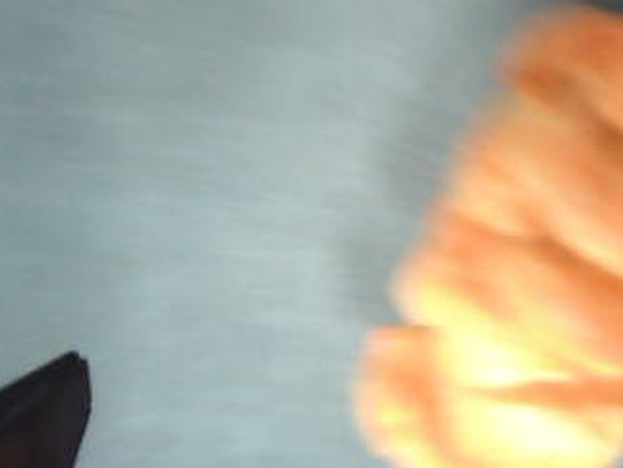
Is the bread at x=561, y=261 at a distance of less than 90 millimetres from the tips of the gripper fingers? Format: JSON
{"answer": true}
